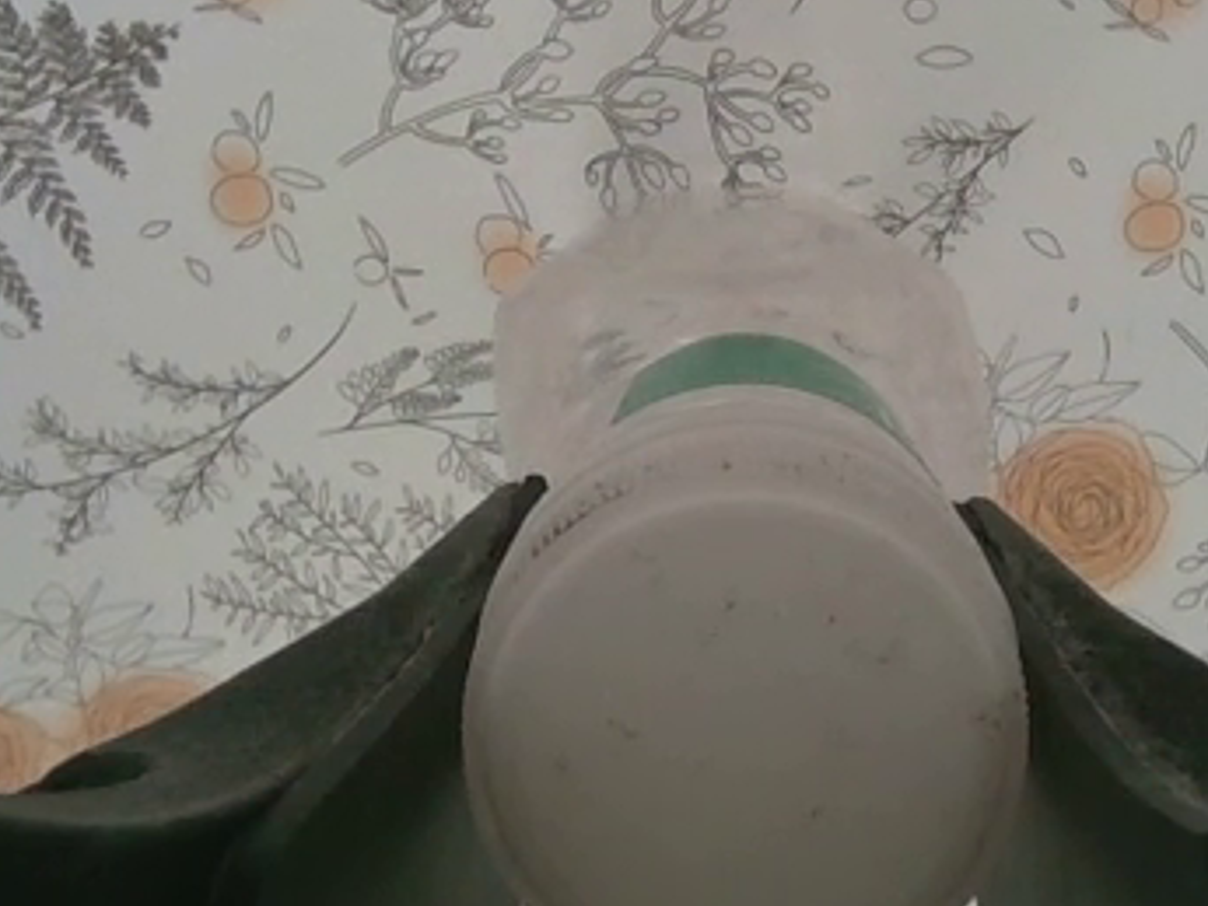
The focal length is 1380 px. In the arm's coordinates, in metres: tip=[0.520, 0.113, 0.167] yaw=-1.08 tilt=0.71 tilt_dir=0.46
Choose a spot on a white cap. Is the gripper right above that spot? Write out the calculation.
White cap: at (747, 694)
Going straight down, the gripper lands at: (750, 517)
Offset right in the image: about 0.000 m
Offset up in the image: about 0.001 m
Image right, in the arm's axes = (cos(yaw), sin(yaw)) = (cos(-1.08), sin(-1.08)) = (0.471, -0.882)
Image up, in the arm's axes = (-sin(yaw), cos(yaw)) = (0.882, 0.471)
Move = offset right * image right + offset up * image up = 0.000 * (0.471, -0.882) + 0.001 * (0.882, 0.471) = (0.001, 0.000) m
Target = tip + move = (0.520, 0.113) + (0.001, 0.000) = (0.521, 0.113) m
Length of the move = sqrt(0.001^2 + 0.000^2) = 0.001 m
Lined up (within 0.02 m)? 0.001 < 0.02, so yes
